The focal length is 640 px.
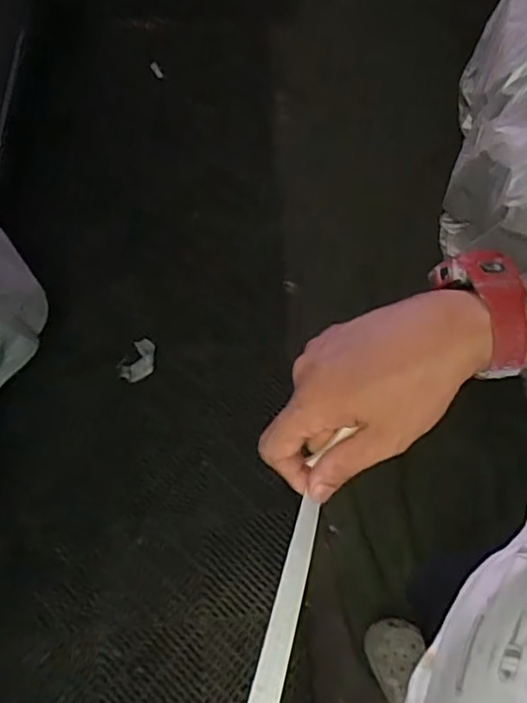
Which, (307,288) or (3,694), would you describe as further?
(307,288)

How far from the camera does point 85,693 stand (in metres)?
1.309

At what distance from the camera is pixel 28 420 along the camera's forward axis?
57.52 inches

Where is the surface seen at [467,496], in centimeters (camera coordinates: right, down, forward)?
(44.6, 31.1, 140.7)

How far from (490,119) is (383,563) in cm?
100.5

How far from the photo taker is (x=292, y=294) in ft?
5.525

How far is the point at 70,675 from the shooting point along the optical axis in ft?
4.343

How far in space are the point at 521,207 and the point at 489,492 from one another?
0.615 m

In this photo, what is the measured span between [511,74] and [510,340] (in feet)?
4.062

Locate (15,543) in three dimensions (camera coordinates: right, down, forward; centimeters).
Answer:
(-50.3, 38.5, 140.1)

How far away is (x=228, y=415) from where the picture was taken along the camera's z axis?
1.572 m

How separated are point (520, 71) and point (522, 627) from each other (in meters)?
1.327

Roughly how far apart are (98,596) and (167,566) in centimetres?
14.2

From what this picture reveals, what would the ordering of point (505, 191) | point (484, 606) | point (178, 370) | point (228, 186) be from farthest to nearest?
point (228, 186), point (178, 370), point (505, 191), point (484, 606)

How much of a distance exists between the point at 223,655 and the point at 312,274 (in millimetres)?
931

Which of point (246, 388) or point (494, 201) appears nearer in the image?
point (494, 201)

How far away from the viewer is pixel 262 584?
4.577 feet

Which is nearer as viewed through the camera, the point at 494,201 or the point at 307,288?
the point at 494,201

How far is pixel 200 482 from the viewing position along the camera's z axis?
4.910 ft

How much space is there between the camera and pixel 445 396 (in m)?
0.370

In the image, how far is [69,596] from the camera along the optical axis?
137.6 cm

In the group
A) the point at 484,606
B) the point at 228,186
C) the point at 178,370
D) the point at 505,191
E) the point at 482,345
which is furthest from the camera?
the point at 228,186

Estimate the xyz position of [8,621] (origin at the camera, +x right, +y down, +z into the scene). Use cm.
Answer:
(-49.7, 52.2, 136.3)
